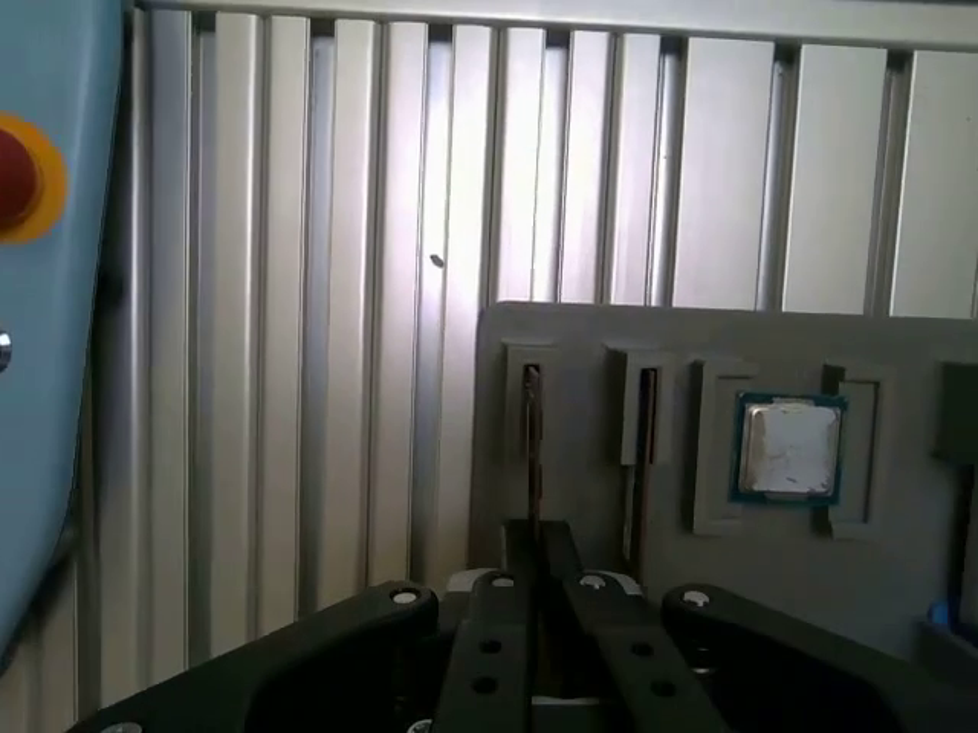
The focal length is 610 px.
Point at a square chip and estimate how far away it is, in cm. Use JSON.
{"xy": [789, 434], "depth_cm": 19.6}
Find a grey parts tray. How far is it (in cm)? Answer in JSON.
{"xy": [858, 565], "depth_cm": 21.2}
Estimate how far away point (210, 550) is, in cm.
21.6
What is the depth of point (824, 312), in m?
0.211
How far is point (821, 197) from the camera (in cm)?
20.9
